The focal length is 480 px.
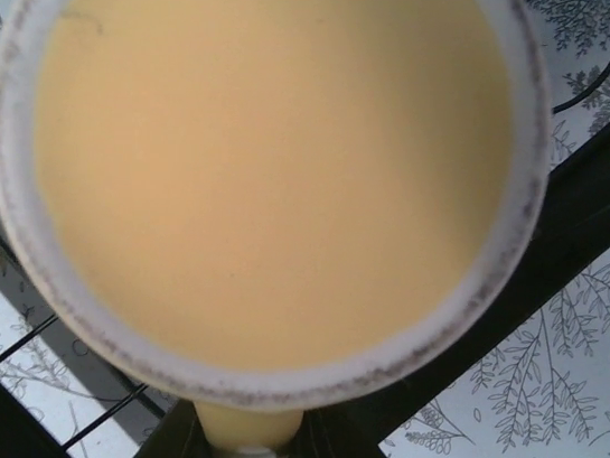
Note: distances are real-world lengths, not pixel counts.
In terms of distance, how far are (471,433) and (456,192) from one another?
167mm

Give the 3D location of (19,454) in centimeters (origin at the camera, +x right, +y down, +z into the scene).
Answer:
(-8.6, 6.8, 13.4)

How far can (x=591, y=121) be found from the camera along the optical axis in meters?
0.19

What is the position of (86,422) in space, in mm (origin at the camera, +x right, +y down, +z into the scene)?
(-82, 73, 170)

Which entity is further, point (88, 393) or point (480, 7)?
point (88, 393)

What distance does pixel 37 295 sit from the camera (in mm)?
164

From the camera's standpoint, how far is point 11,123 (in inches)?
2.15

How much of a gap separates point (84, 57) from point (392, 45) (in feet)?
0.12

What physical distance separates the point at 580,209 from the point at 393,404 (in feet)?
0.23

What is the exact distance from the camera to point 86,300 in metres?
0.05

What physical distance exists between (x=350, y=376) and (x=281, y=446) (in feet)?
0.09

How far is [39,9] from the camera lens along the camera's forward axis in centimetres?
5.6

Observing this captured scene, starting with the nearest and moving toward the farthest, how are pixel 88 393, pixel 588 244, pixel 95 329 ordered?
pixel 95 329 → pixel 588 244 → pixel 88 393

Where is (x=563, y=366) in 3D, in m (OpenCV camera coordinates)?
(0.101, 0.054, 0.200)

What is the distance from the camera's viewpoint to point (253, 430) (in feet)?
0.23

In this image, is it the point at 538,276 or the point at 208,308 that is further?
the point at 538,276

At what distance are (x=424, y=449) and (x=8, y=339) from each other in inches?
6.47

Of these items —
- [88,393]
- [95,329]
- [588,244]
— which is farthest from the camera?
[88,393]

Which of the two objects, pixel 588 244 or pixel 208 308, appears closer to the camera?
pixel 208 308

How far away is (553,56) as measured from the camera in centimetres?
19.0

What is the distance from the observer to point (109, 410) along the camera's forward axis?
17.1 centimetres

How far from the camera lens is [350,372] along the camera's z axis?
0.06 meters
